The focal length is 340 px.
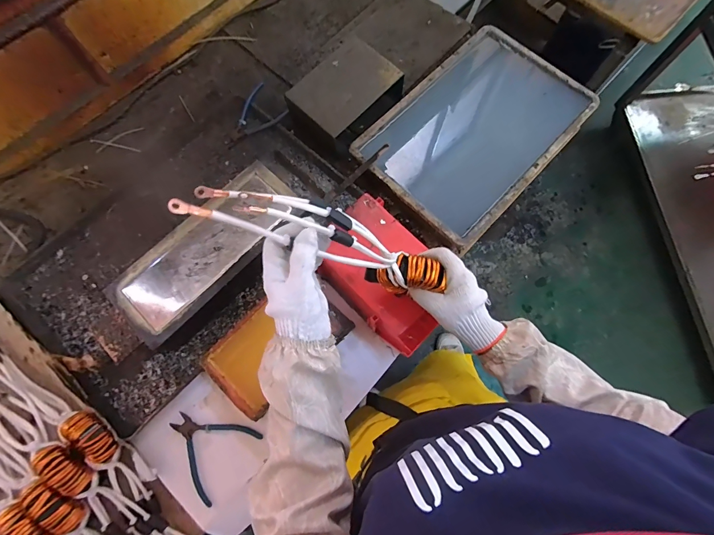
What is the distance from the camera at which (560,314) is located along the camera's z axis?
139.0 centimetres

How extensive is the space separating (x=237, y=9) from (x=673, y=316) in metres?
1.744

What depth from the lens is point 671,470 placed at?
20.6cm

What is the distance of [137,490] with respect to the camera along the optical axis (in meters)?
0.551

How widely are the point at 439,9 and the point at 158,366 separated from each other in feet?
3.343

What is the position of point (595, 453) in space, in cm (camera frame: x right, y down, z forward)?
(15.6, 12.2, 22.4)

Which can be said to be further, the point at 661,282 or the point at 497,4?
the point at 497,4

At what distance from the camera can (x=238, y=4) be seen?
2.757 ft

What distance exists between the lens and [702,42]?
117.9 cm

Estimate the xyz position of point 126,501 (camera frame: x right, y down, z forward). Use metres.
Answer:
(-0.361, 0.367, 0.538)

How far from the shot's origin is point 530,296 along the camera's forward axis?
4.638 feet

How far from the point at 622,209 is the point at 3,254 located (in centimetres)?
201.4

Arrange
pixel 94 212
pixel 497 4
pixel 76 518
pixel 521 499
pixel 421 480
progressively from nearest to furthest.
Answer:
pixel 521 499
pixel 421 480
pixel 76 518
pixel 94 212
pixel 497 4

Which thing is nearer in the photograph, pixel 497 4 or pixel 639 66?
pixel 639 66

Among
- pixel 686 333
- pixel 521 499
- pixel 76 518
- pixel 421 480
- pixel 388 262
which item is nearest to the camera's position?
pixel 521 499

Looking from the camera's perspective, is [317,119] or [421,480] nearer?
[421,480]

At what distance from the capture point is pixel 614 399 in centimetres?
37.4

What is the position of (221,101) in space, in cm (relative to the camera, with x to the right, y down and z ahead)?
(-30.1, -36.8, 76.2)

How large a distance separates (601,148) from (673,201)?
0.362 m

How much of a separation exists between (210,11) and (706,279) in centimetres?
181.0

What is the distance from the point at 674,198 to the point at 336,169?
158.9 centimetres

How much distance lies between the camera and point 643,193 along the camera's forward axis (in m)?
1.454

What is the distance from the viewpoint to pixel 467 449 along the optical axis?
0.253 m
